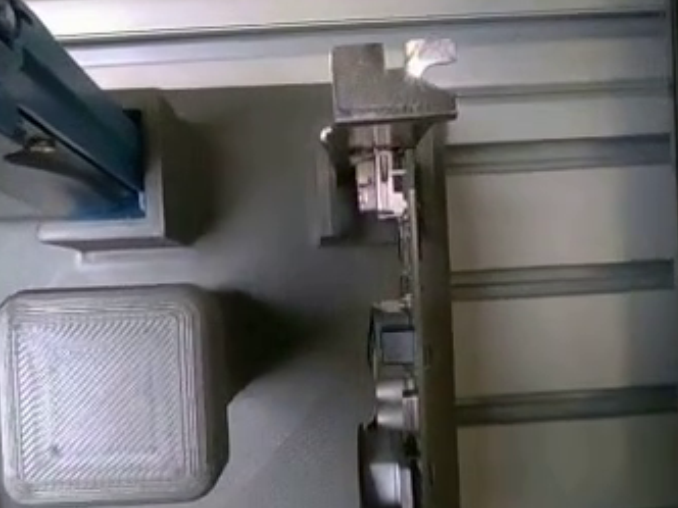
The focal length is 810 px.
**Which is nearer to the camera, would you say: the gpu at (401, 394) or the grey holder tray at (278, 341)?
(A) the grey holder tray
(B) the gpu**
B

**Which sits in front relative to the camera, point (203, 323) or point (497, 384)?
(A) point (497, 384)
(B) point (203, 323)**
B

**which one is more distant point (580, 480) or point (421, 329)
(A) point (421, 329)
(B) point (580, 480)**
B

**Give me the range from the camera to point (617, 362).
(A) 391 mm
(B) 250 mm**
B

